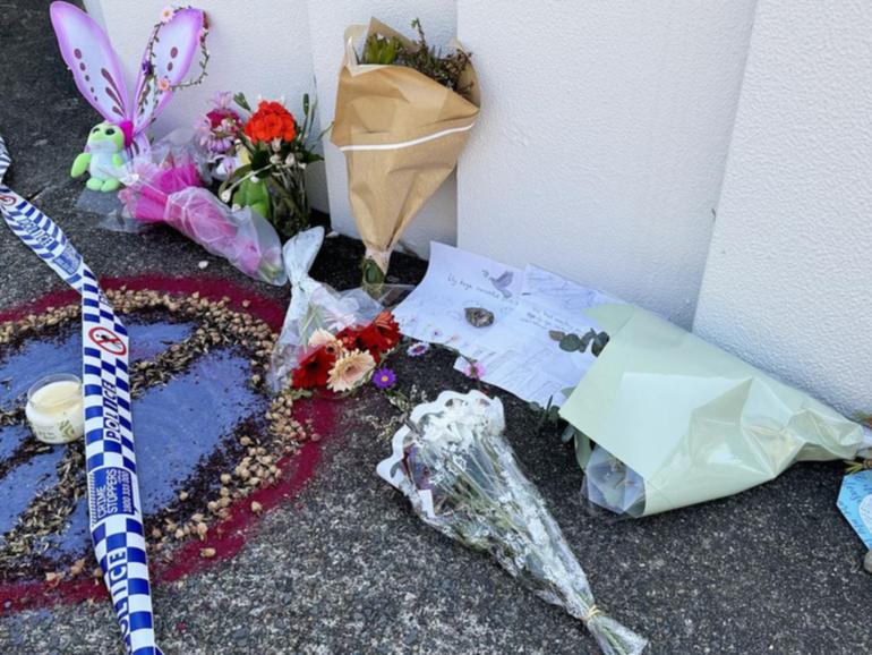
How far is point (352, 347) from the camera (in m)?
2.379
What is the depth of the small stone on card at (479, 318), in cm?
261.5
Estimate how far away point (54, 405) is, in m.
2.258
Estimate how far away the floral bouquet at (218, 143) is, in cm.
308.8
